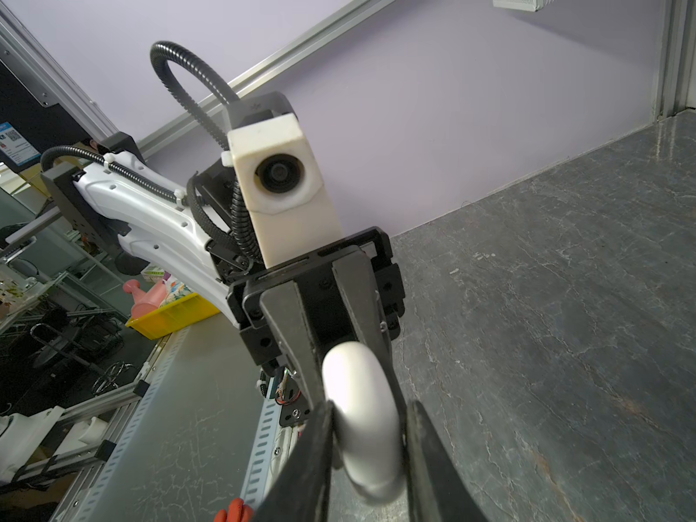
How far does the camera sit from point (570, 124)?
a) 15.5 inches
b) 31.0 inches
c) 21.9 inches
c) 21.9 inches

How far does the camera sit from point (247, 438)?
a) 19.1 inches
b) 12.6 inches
a) 19.1 inches

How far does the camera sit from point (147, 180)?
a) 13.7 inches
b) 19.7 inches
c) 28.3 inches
a) 13.7 inches

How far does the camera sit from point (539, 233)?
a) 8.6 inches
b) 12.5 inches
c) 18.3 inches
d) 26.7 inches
c) 18.3 inches

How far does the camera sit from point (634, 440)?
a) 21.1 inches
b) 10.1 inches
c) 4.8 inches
b) 10.1 inches

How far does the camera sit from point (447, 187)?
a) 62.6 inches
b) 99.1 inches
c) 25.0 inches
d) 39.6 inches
c) 25.0 inches

